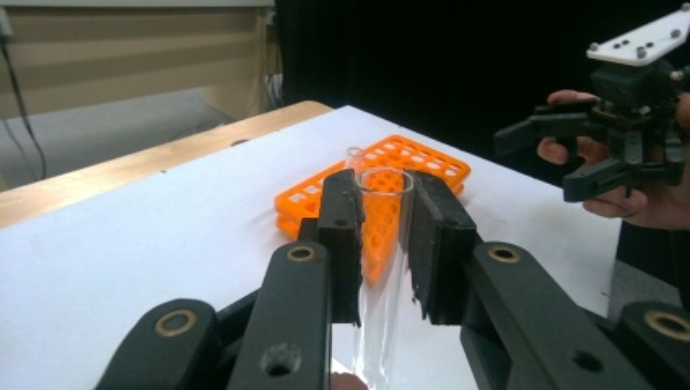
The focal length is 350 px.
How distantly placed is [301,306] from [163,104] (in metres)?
2.42

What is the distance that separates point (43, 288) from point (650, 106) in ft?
1.67

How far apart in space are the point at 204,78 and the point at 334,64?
64.8cm

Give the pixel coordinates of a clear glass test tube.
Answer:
(379,268)

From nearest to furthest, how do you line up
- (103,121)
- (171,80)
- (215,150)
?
(215,150) → (171,80) → (103,121)

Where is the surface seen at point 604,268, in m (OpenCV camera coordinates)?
(0.294, 0.084, 0.392)

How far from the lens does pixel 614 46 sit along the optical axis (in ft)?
0.93

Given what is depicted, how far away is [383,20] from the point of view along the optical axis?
1.29 meters

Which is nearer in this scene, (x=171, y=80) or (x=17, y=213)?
(x=17, y=213)

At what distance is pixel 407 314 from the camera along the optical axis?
1.022 ft

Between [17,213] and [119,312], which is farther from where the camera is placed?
[17,213]

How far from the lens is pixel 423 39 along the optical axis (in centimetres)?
121.0

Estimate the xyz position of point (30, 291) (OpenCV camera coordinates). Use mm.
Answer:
(-254, 79, 284)

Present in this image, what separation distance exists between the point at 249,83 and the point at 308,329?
2.01 m

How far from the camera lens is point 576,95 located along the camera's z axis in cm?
34.2

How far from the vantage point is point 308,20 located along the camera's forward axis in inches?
55.71

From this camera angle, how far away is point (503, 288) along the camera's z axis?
6.4 centimetres

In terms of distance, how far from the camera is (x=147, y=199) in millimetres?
399
